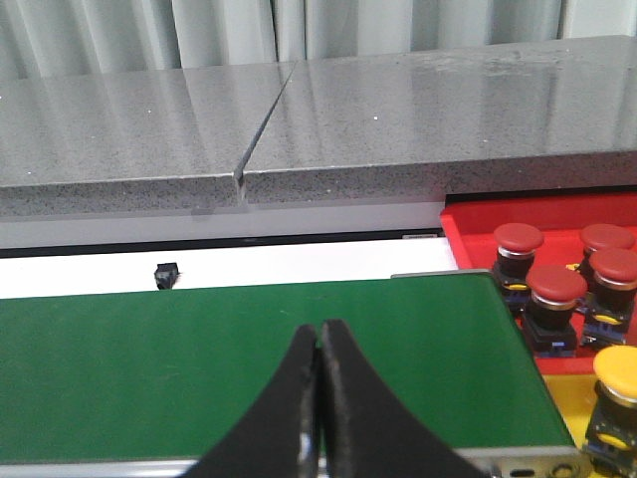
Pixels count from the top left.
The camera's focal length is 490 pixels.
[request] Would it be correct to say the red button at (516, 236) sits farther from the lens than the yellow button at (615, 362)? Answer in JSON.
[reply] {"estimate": "yes"}
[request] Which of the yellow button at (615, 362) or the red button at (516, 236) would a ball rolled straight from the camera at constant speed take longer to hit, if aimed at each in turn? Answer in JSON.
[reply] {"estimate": "the red button"}
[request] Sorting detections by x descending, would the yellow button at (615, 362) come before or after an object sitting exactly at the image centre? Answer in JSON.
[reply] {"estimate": "before"}
